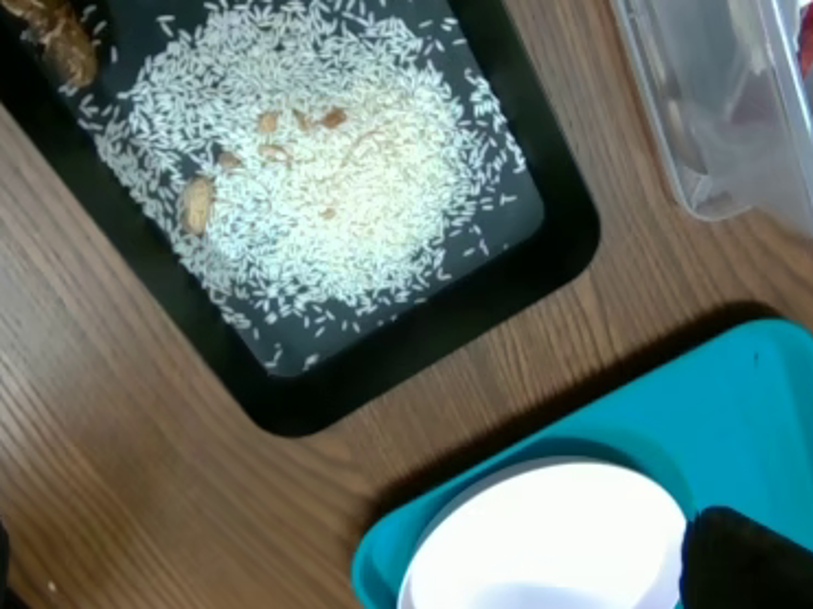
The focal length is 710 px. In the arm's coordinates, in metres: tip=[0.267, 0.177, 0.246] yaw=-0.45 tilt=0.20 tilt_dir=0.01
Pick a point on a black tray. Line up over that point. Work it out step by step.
Black tray: at (294, 404)
Spot straight below the gripper: (251, 163)
Gap right in the picture ≈ 0.016 m
Gap up in the picture ≈ -0.123 m
Picture right, in the arm's axes = (cos(yaw), sin(yaw)) = (cos(-0.45), sin(-0.45)) = (0.900, -0.435)
Picture up, in the arm's axes = (-sin(yaw), cos(yaw)) = (0.435, 0.900)
Move = gap right × picture right + gap up × picture up = 0.016 × (0.900, -0.435) + (-0.123) × (0.435, 0.900) = (-0.039, -0.118) m
New position = tip + move = (0.267, 0.177) + (-0.039, -0.118) = (0.228, 0.059) m
Distance to move = √((-0.039)² + (-0.118)²) = 0.124 m
Lined up before the move (within 0.02 m)? 0.124 ≥ 0.02, so no
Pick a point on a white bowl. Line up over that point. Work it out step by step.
White bowl: at (537, 594)
Spot straight below the gripper: (251, 163)
Gap right in the picture ≈ 0.171 m
Gap up in the picture ≈ -0.284 m
Picture right, in the arm's axes = (cos(yaw), sin(yaw)) = (cos(-0.45), sin(-0.45)) = (0.900, -0.435)
Picture up, in the arm's axes = (-sin(yaw), cos(yaw)) = (0.435, 0.900)
Move = gap right × picture right + gap up × picture up = 0.171 × (0.900, -0.435) + (-0.284) × (0.435, 0.900) = (0.030, -0.330) m
New position = tip + move = (0.267, 0.177) + (0.030, -0.330) = (0.297, -0.153) m
Distance to move = √(0.030² + (-0.330)²) = 0.331 m
Lined up before the move (within 0.02 m)? 0.331 ≥ 0.02, so no
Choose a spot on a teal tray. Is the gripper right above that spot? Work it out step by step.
Teal tray: at (724, 423)
Spot straight below the gripper: (251, 163)
Gap right in the picture ≈ 0.280 m
Gap up in the picture ≈ -0.168 m
Picture right, in the arm's axes = (cos(yaw), sin(yaw)) = (cos(-0.45), sin(-0.45)) = (0.900, -0.435)
Picture up, in the arm's axes = (-sin(yaw), cos(yaw)) = (0.435, 0.900)
Move = gap right × picture right + gap up × picture up = 0.280 × (0.900, -0.435) + (-0.168) × (0.435, 0.900) = (0.179, -0.273) m
New position = tip + move = (0.267, 0.177) + (0.179, -0.273) = (0.446, -0.096) m
Distance to move = √(0.179² + (-0.273)²) = 0.326 m
Lined up (within 0.02 m)? 0.326 ≥ 0.02, so no
